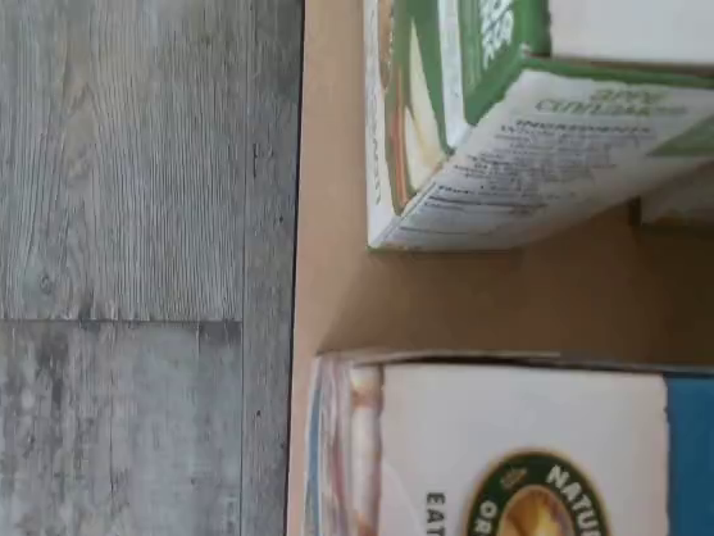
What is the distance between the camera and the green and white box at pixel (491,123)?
The green and white box at pixel (491,123) sits 5.6 inches from the camera.
